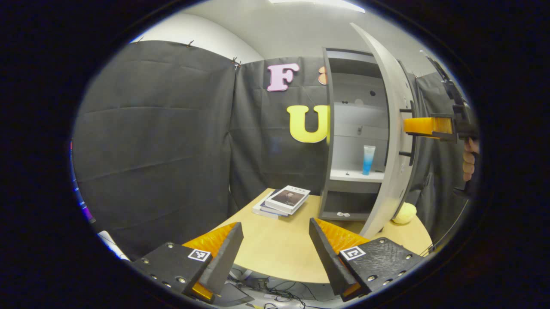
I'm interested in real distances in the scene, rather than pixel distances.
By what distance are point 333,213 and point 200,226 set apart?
1.075 meters

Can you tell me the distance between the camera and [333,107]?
45.7 cm

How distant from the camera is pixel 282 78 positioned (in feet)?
3.590

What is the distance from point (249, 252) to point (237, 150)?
3.286 feet

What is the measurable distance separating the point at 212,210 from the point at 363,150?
1297mm

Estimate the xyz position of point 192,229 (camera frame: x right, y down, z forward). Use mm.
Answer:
(-693, 705, 865)

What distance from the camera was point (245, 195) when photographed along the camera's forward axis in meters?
1.308

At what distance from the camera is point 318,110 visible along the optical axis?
1016mm

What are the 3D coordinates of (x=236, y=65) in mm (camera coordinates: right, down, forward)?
(-431, -1209, 1202)

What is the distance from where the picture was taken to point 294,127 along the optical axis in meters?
1.107

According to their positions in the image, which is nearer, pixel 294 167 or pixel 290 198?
pixel 290 198

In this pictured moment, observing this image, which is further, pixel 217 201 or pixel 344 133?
pixel 217 201

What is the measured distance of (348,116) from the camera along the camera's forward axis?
2.309ft

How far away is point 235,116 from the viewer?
1.235m

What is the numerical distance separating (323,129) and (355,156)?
1.287 ft

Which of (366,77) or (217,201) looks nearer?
(366,77)

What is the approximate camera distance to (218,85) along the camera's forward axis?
107.7 centimetres

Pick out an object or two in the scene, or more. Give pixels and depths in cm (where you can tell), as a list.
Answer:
- wooden table (279, 252): 47.1 cm
- grey cabinet (349, 98): 68.0 cm
- dark bar handle (413, 142)
